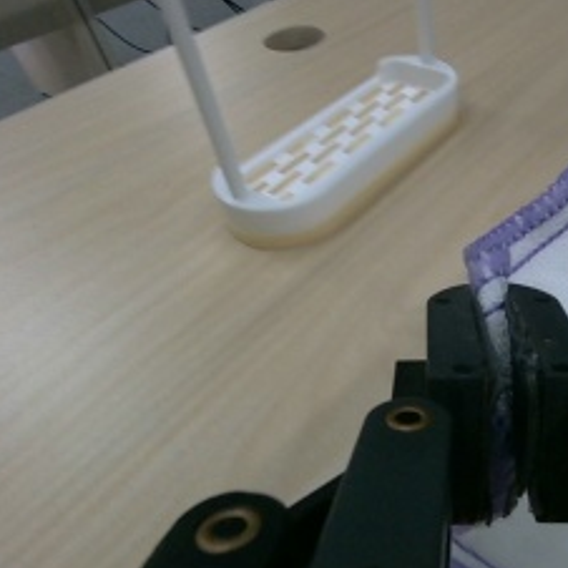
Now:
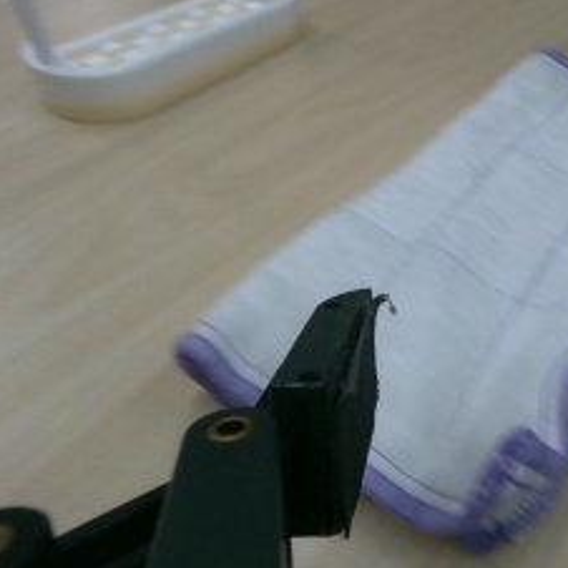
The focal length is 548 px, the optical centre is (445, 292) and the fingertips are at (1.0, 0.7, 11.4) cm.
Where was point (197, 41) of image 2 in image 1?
[369, 154]
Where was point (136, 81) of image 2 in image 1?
[319, 207]
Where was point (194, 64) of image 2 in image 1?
[370, 174]
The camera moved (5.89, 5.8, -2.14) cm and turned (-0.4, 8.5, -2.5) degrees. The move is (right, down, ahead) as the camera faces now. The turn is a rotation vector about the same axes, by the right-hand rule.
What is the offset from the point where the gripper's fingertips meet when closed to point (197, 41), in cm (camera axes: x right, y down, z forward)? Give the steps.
In image 1: (369, 154)
Lens distortion: small
With the camera's turn undone = (369, 154) rotated by (0.4, -8.5, 2.5) degrees = (290, 140)
Parallax in y = 140 - 41 = 99 px
Pixels from centre = 140 - 292 = -152 px
Depth = (focal length * move down - pixels from centre * move ahead) / parallax = (548 * 5.8 - (-152) * (-2.14)) / 99 = (3178.4 - 325.28) / 99 = 2853.12 / 99 = 28.8 cm
Right of the camera ~ -13.2 cm
Down from the camera ~ -13.4 cm
From the fingertips = (right, down, depth) - fingertips = (-13.2, -13.4, 28.8) - (1.0, 0.7, 11.4) = (-14.2, -14.1, 17.4) cm
Would the fingertips close on that exact spot? no
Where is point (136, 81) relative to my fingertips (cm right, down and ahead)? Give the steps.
In image 1: (319, 207)
Lens distortion: small
With the camera's turn undone = (319, 207) rotated by (0.4, -8.5, 2.5) degrees = (234, 192)
Parallax in y = 192 - 81 = 111 px
Pixels from centre = 192 - 292 = -100 px
Depth = (focal length * move down - pixels from centre * move ahead) / parallax = (548 * 5.8 - (-100) * (-2.14)) / 111 = (3178.4 - 214) / 111 = 2964.4 / 111 = 26.7 cm
Right of the camera ~ -15.2 cm
Down from the camera ~ -10.4 cm
From the fingertips = (right, down, depth) - fingertips = (-15.2, -10.4, 26.7) - (1.0, 0.7, 11.4) = (-16.2, -11.1, 15.3) cm
Would the fingertips close on that exact spot? no
